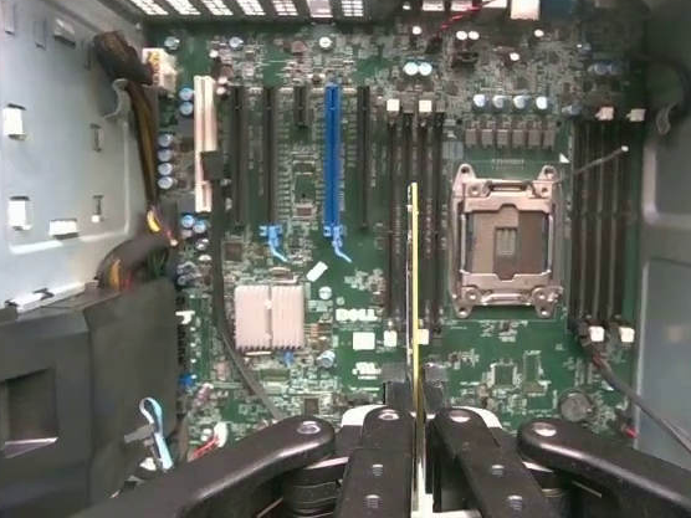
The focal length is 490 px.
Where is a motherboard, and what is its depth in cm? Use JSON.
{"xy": [470, 144], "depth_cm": 32.3}
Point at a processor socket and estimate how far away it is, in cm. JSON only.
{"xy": [502, 219], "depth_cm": 33.0}
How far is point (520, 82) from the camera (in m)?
0.327
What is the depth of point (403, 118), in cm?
32.3
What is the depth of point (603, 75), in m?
0.326
